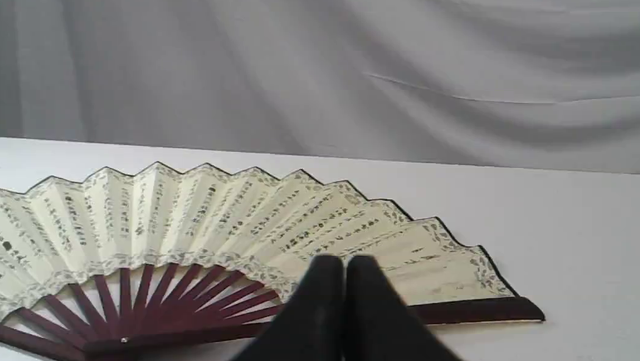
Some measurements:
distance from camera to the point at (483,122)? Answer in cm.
approx. 149.5 cm
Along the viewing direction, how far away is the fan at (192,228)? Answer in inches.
approx. 21.4 in
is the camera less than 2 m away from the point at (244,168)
yes
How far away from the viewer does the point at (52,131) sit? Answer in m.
approx. 1.499 m
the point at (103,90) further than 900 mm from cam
yes
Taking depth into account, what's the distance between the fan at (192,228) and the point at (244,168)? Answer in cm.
approx. 15.0 cm
